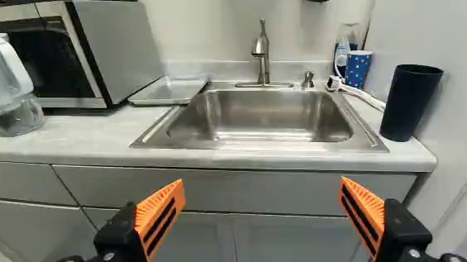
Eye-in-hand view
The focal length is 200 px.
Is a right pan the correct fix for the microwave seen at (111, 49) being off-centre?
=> No
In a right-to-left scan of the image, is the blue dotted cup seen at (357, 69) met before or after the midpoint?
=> Before
